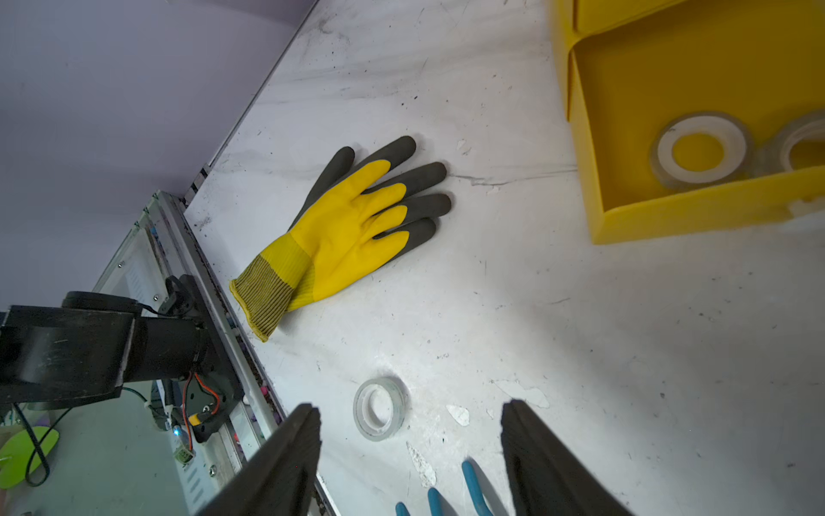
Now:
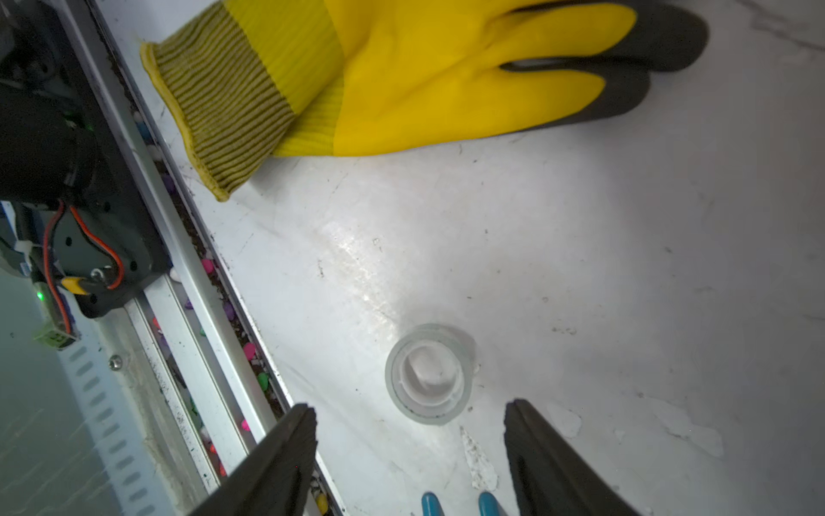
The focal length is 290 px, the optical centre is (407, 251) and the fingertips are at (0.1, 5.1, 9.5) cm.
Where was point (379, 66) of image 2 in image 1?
[327, 255]
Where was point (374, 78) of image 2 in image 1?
[326, 260]
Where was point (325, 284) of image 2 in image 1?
[321, 373]
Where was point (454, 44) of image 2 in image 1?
[352, 237]
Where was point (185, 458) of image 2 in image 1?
out of view
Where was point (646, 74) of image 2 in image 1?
[433, 221]
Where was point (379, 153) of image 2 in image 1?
[335, 293]
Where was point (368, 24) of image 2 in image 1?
[318, 241]
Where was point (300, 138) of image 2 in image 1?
[298, 298]
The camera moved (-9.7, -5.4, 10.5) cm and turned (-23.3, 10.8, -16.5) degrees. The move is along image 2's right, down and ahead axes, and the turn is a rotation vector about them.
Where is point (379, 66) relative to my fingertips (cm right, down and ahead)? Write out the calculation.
Match in image 1: (327, 255)
Lens distortion: small
With the camera's turn undone = (327, 255) rotated by (23.3, -10.8, 16.5) degrees = (274, 90)
Shift in x = 274 - 379 = -105 px
Pixels from centre = 274 - 407 = -133 px
Depth = (focal length * move right - pixels from centre * move ahead) / shift = (290 * (-9.7) - (-133) * 10.5) / (-105) = (-2813 - (-1396.5)) / (-105) = -1416.5 / (-105) = 13.5 cm
Right of the camera: about -1.3 cm
Down from the camera: about -8.1 cm
From the fingertips = (right, down, depth) - fingertips = (-1.3, -8.1, 13.5) - (0.1, 5.1, 9.5) = (-1.4, -13.2, 4.0) cm
Is that point where the fingertips would close? no
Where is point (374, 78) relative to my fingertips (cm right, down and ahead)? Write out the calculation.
Match in image 1: (326, 260)
Lens distortion: small
With the camera's turn undone = (326, 260) rotated by (23.3, -10.8, 16.5) degrees = (272, 96)
Shift in x = 272 - 374 = -102 px
Pixels from centre = 272 - 407 = -135 px
Depth = (focal length * move right - pixels from centre * move ahead) / shift = (290 * (-9.7) - (-135) * 10.5) / (-102) = (-2813 - (-1417.5)) / (-102) = -1395.5 / (-102) = 13.7 cm
Right of the camera: about -1.5 cm
Down from the camera: about -7.7 cm
From the fingertips = (right, down, depth) - fingertips = (-1.5, -7.7, 13.7) - (0.1, 5.1, 9.5) = (-1.6, -12.8, 4.2) cm
Is that point where the fingertips would close? no
